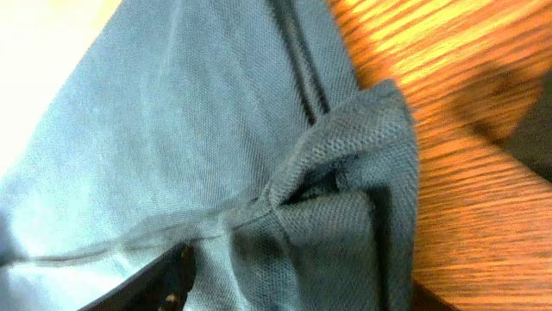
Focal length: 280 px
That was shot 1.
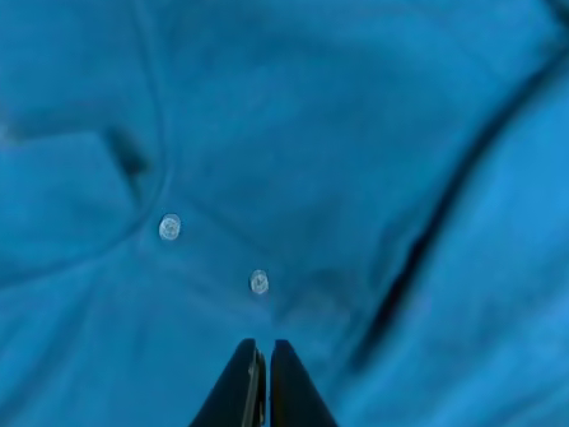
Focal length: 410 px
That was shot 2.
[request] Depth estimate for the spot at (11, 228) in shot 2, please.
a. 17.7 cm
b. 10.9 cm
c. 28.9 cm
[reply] a
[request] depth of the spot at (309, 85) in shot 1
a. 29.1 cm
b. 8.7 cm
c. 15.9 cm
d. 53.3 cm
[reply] b
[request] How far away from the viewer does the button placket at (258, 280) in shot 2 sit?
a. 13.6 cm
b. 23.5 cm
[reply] b
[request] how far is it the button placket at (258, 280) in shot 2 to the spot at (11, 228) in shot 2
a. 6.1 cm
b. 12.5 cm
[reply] b
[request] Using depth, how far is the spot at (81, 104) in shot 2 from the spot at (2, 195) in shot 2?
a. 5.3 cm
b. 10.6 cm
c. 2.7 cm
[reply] a
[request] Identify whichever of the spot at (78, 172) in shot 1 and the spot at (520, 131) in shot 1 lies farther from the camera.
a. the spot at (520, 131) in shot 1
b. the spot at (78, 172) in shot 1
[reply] b
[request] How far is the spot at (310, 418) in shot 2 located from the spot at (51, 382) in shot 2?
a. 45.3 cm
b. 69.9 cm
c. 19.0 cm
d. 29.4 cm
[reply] c
